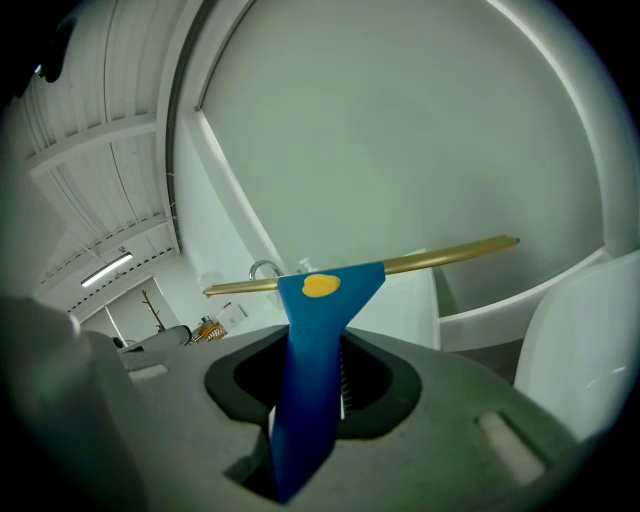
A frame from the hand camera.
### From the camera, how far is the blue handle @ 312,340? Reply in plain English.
Relative to the camera, the blue handle @ 312,340 sits at a depth of 88 mm.

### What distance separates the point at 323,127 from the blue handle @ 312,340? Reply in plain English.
Measured in 3D, the distance from the point at 323,127 to the blue handle @ 312,340 is 626 mm.

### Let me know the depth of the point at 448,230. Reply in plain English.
The point at 448,230 appears at a camera distance of 376 mm.

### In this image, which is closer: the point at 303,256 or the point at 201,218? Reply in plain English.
Measured from the camera, the closer of the point at 303,256 and the point at 201,218 is the point at 303,256.

